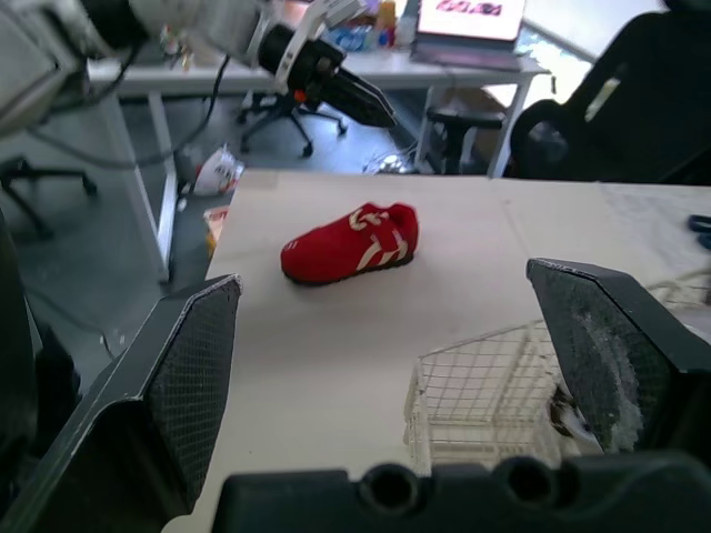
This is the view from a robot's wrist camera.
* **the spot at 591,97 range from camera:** 1158 millimetres.
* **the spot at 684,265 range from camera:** 559 millimetres.
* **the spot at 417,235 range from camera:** 505 millimetres.
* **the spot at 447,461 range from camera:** 348 millimetres.
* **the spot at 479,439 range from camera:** 360 millimetres.
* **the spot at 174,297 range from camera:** 81 millimetres.
